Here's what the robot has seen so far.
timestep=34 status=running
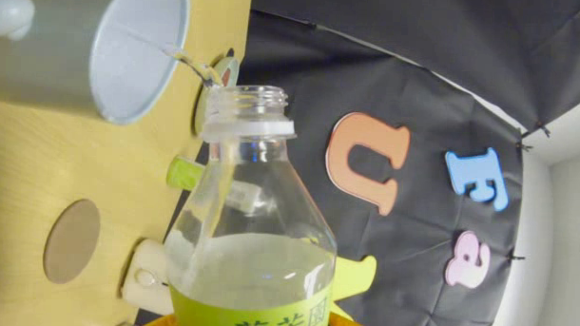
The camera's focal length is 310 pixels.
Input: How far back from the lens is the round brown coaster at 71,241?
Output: 10.1 inches
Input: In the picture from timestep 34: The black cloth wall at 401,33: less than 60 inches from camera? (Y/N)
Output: Y
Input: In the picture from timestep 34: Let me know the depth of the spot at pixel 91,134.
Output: 10.4 inches
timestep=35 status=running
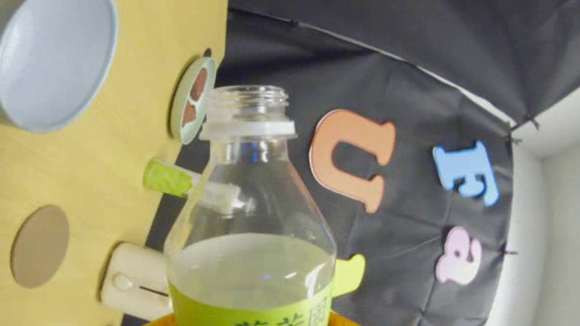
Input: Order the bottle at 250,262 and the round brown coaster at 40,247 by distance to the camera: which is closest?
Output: the bottle
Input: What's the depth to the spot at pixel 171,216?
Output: 28.7 inches
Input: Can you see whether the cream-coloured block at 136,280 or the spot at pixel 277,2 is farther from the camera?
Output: the spot at pixel 277,2
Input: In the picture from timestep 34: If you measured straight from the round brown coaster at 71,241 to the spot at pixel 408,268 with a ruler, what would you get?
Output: 38.3 inches
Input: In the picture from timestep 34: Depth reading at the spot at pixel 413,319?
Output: 34.7 inches
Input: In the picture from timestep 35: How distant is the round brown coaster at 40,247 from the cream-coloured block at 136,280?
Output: 8.8 inches
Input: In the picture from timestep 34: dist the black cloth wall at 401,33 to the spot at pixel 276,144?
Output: 42.6 inches
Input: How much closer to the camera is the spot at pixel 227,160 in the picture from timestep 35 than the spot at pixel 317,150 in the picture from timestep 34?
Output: 31.6 inches
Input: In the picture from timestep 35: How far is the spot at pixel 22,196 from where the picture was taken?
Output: 7.9 inches
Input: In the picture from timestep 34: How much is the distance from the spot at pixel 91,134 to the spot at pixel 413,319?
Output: 43.8 inches
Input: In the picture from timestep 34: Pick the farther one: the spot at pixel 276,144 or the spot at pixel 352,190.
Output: the spot at pixel 352,190
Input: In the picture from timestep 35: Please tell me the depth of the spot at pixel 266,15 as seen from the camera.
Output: 37.7 inches
